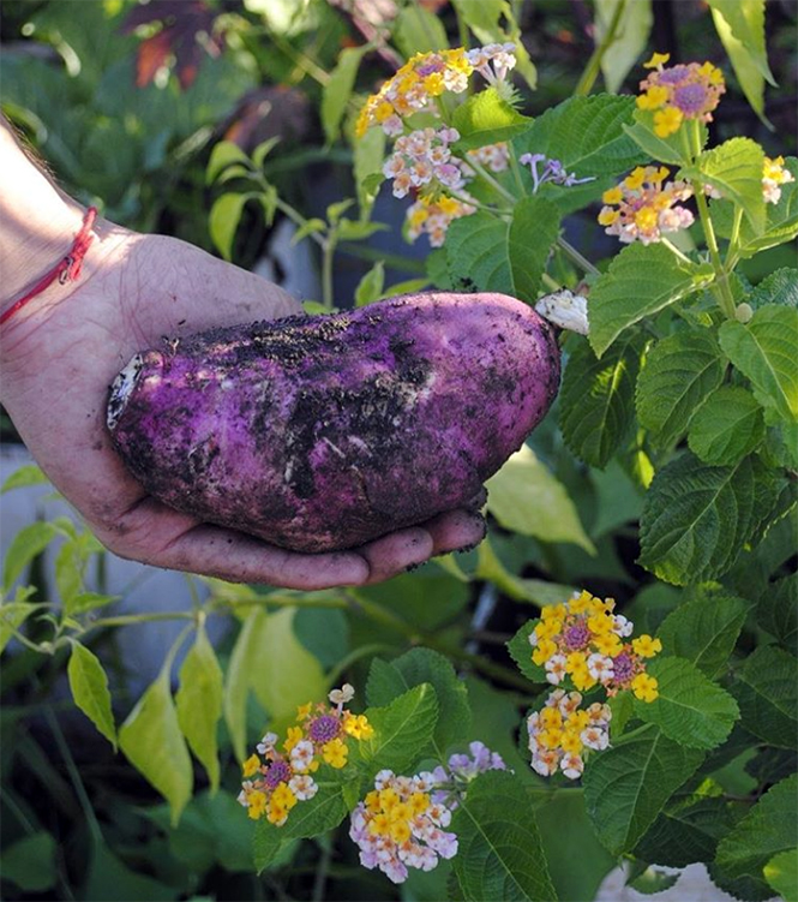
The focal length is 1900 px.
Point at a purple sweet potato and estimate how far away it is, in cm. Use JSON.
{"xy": [335, 416], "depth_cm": 64.7}
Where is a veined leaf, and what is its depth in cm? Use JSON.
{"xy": [159, 744], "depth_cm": 75.3}
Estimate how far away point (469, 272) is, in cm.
66.3
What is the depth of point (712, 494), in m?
0.628
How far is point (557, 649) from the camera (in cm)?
58.9
